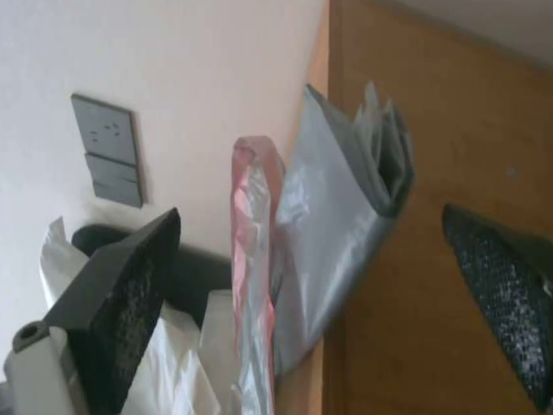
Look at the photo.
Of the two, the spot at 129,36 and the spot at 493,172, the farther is the spot at 129,36.
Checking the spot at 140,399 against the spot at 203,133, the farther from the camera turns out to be the spot at 140,399.
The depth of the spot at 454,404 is 15.0 centimetres.
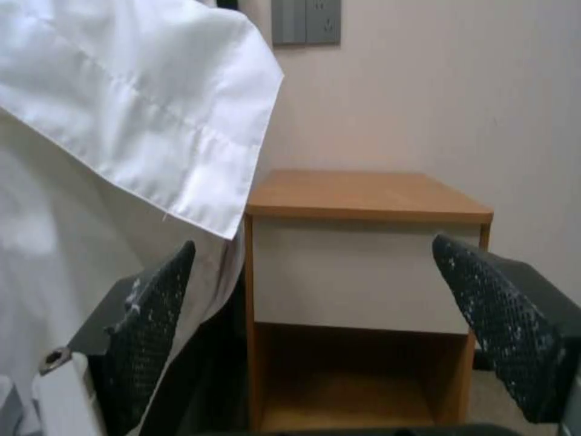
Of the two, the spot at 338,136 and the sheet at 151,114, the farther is the spot at 338,136.
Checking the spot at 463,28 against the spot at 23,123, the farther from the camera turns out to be the spot at 463,28.
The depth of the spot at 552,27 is 64.9 centimetres.
